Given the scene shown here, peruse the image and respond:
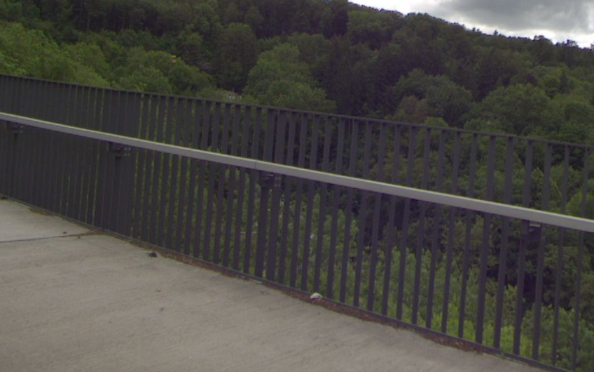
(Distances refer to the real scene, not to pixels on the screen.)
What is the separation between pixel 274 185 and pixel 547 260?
85.2 inches

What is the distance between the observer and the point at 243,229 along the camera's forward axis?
18.6 feet

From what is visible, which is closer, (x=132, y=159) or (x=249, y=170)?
(x=249, y=170)

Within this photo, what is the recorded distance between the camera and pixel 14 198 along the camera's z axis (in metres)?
8.00

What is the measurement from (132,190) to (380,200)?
2.72 metres

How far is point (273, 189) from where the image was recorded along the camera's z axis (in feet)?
17.7

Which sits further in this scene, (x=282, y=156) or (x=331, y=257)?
(x=331, y=257)

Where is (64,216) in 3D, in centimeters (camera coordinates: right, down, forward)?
(-228, 28, 730)

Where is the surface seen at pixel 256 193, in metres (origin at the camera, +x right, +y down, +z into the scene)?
(-0.30, 0.05, 5.55)

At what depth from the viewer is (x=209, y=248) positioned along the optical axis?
23468 millimetres

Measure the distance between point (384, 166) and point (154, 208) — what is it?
2.41 meters

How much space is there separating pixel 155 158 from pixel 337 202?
212 centimetres

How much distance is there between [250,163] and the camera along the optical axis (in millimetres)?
5333

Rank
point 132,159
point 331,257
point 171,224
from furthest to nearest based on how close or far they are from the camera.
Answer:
point 331,257 > point 132,159 > point 171,224

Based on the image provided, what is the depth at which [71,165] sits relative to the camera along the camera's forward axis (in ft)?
23.9

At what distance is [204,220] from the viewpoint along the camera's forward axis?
235 inches

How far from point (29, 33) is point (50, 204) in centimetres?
6720

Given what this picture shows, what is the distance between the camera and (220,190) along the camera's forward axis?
5752 mm

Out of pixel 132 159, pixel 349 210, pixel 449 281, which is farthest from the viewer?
pixel 449 281

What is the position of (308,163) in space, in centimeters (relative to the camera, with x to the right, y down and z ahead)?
(10, -16, 531)

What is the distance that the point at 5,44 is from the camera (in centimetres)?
6690

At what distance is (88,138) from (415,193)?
354 cm

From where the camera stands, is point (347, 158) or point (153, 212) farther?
point (153, 212)
